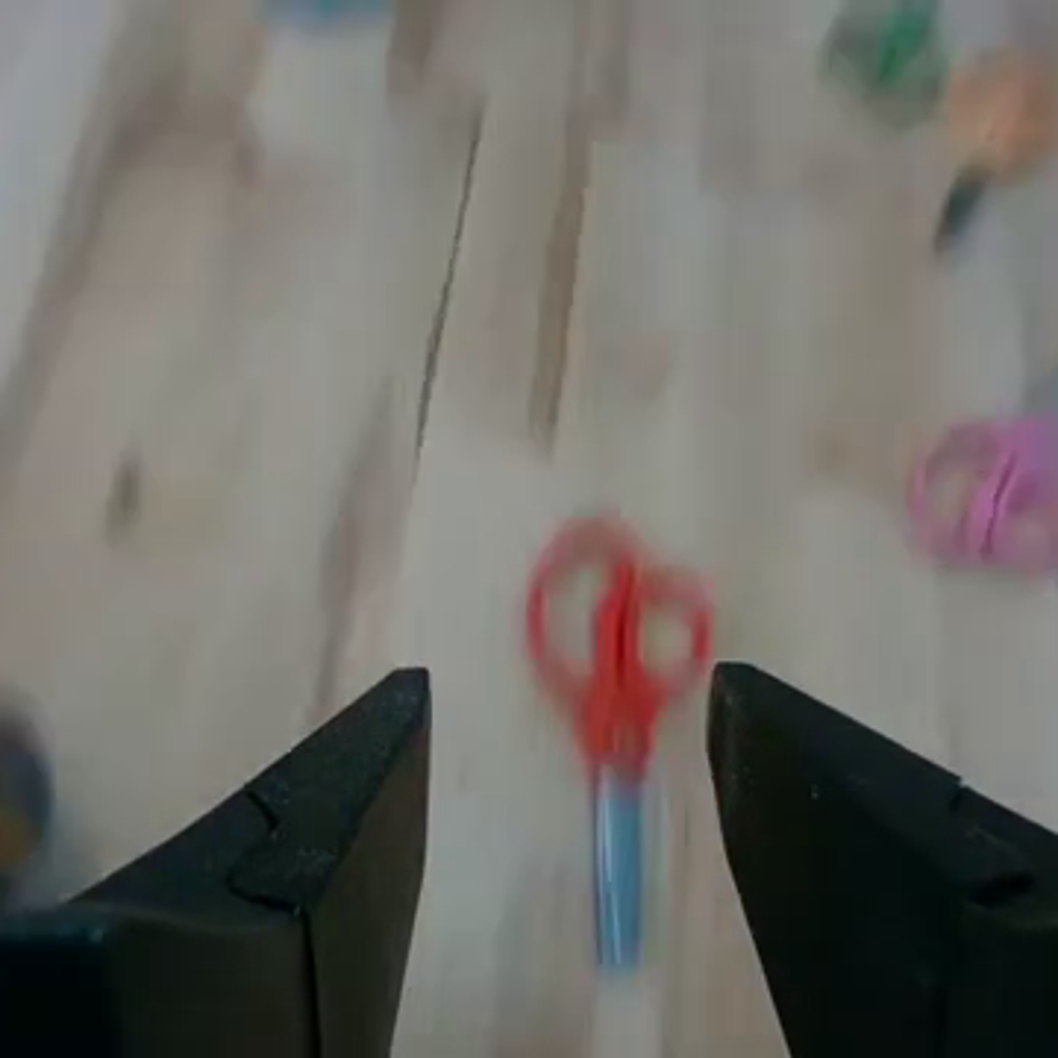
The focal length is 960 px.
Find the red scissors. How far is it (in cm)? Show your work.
Location: (612, 692)
Edge pixels: (618, 524), (618, 968)
Apparent size = 968 − 524 = 444 px
Actual size ≈ 12.9 cm
Depth = focal length × actual size / apparent size = 960 × 12.9 / 444 = 27.9 cm
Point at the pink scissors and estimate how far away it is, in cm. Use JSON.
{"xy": [991, 483], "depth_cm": 33.1}
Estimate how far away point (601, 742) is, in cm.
26.9
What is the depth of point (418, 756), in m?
0.09
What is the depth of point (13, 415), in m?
0.29
